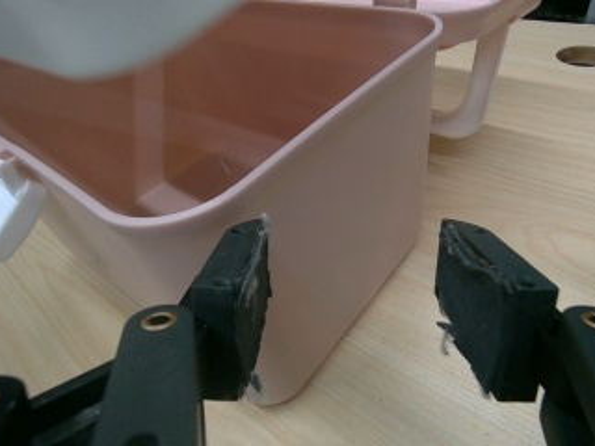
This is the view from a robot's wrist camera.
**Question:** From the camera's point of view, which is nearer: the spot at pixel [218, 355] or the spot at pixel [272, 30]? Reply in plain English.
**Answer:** The spot at pixel [218, 355] is nearer the lens.

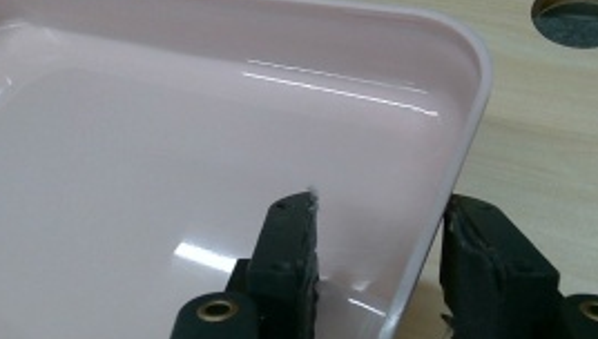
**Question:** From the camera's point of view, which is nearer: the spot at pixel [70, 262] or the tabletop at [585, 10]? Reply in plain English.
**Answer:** The spot at pixel [70, 262] is nearer the lens.

